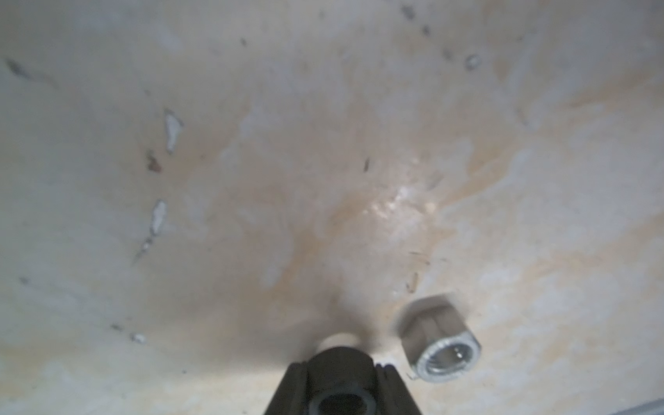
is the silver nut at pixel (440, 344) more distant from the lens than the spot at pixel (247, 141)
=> yes
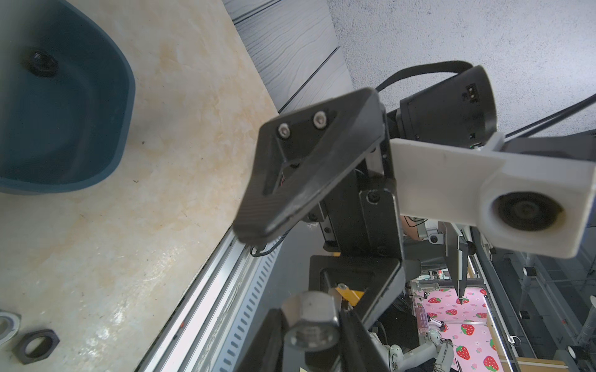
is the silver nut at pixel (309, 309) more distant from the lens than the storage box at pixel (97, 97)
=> no
